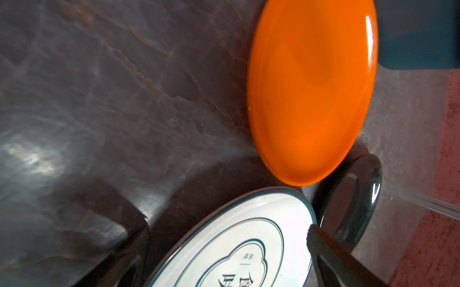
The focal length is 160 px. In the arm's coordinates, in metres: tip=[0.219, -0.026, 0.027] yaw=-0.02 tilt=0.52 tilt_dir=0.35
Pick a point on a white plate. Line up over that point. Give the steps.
White plate: pixel (245, 247)
Spot straight below the gripper: (219, 223)
Gap right in the image ≈ 0.025 m
Gap up in the image ≈ -0.036 m
Image right, in the arm's axes = (cos(yaw), sin(yaw)) = (cos(-0.02), sin(-0.02)) = (1.000, -0.020)
Image up, in the arm's axes = (-sin(yaw), cos(yaw)) = (0.020, 1.000)
Move = gap right × image right + gap up × image up = 0.025 × (1.000, -0.020) + (-0.036) × (0.020, 1.000) = (0.024, -0.036) m
New position = tip + move = (0.219, -0.026) + (0.024, -0.036) = (0.243, -0.062) m
Distance to move = √(0.024² + (-0.036)²) = 0.043 m
Lined up before moving (within 0.02 m)? 0.043 ≥ 0.02, so no
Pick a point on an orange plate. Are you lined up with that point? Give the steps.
Orange plate: pixel (313, 61)
Spot straight below the gripper: (219, 223)
Gap right in the image ≈ 0.086 m
Gap up in the image ≈ 0.097 m
Image right, in the arm's axes = (cos(yaw), sin(yaw)) = (cos(-0.02), sin(-0.02)) = (1.000, -0.020)
Image up, in the arm's axes = (-sin(yaw), cos(yaw)) = (0.020, 1.000)
Move = gap right × image right + gap up × image up = 0.086 × (1.000, -0.020) + 0.097 × (0.020, 1.000) = (0.088, 0.095) m
New position = tip + move = (0.219, -0.026) + (0.088, 0.095) = (0.307, 0.069) m
Distance to move = √(0.088² + 0.095²) = 0.129 m
Lined up (within 0.02 m)? 0.129 ≥ 0.02, so no
